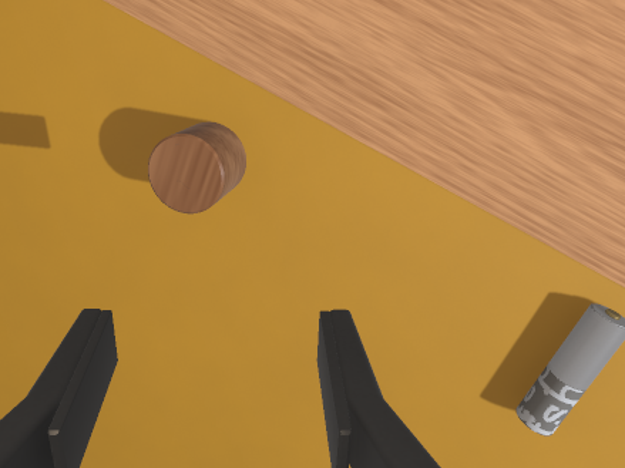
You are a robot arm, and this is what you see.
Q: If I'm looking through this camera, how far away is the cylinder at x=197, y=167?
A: It's about 194 millimetres away.
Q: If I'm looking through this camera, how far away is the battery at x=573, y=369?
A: It's about 207 millimetres away.
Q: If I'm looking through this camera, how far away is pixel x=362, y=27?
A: It's about 194 millimetres away.
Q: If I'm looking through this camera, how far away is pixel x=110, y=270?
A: It's about 247 millimetres away.
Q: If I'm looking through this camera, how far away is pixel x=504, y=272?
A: It's about 214 millimetres away.
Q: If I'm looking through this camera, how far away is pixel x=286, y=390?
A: It's about 250 millimetres away.
